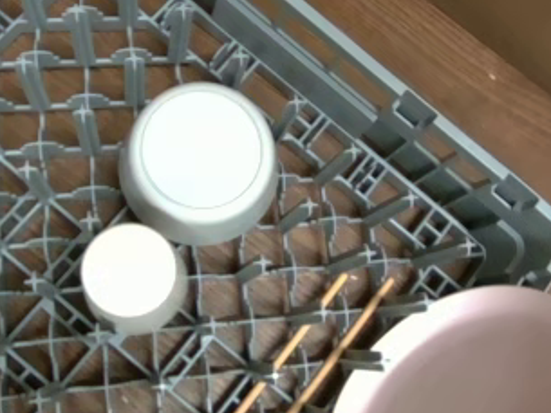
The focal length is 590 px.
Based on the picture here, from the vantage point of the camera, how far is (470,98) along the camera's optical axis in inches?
22.30

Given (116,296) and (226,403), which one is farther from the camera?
(226,403)

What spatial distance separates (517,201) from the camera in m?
0.452

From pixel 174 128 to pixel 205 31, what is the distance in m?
0.156

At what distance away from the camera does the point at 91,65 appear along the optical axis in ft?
1.582

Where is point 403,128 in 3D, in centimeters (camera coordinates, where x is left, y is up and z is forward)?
(-9.7, 5.9, 46.5)

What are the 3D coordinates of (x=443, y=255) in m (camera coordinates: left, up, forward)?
(-0.139, -0.042, 0.502)

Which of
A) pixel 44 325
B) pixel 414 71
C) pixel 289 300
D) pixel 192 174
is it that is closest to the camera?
pixel 192 174

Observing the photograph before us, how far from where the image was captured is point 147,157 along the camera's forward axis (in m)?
0.388

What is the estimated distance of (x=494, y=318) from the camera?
0.411 meters

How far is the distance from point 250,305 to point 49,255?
16.1 centimetres

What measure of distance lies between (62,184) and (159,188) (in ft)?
0.381

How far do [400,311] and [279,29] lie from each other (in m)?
0.239

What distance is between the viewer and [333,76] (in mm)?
473

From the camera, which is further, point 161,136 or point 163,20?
point 163,20

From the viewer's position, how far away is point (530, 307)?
39.1 centimetres

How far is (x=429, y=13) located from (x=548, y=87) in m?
0.132

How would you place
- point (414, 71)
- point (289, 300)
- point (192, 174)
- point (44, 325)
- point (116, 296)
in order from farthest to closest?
point (414, 71) → point (289, 300) → point (44, 325) → point (192, 174) → point (116, 296)

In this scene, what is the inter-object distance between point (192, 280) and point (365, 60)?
0.209 m

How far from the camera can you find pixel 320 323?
1.541 ft

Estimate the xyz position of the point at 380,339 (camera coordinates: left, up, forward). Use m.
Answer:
(-0.078, -0.101, 0.443)

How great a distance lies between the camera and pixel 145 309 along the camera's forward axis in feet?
1.143
